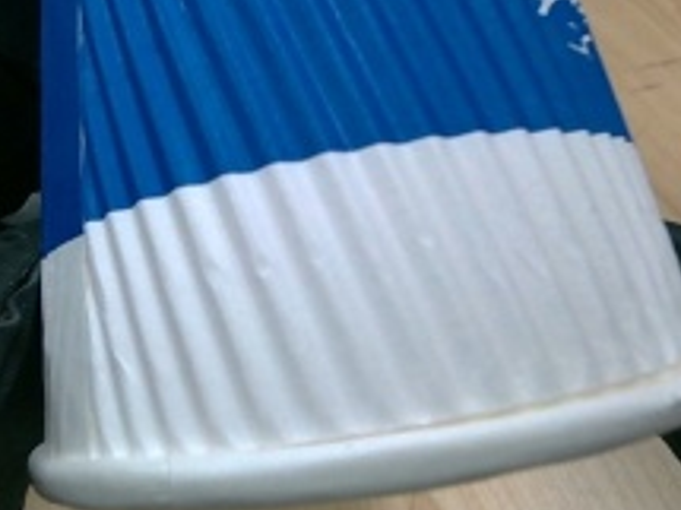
Q: Check whether the distance from the camera to the spot at pixel x=565, y=39 is below 2.7 cm. Answer in JSON.
A: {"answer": false}
Q: Let me know the depth of the spot at pixel x=90, y=264. I need it in cm. Answer in JSON.
A: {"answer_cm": 5.8}
Q: From the camera, how far is the spot at pixel x=343, y=213? I need it in cm. Answer in JSON.
A: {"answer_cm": 5.6}
Q: How far does the spot at pixel x=492, y=384 lie from the point of view of this shot? I need it in cm. Answer in JSON.
A: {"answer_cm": 5.5}
Q: Find the real distance, not the image one, between the spot at pixel x=140, y=204 and the spot at pixel x=90, y=264. I need it in cm. Answer in JSON.
A: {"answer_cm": 0.7}
